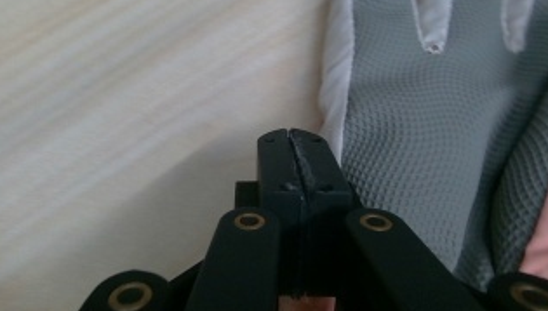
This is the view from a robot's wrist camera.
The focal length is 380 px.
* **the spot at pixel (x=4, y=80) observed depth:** 12 centimeters.
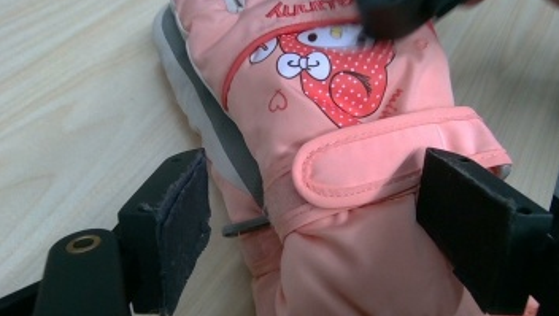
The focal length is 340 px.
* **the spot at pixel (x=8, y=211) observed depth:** 15 centimeters.
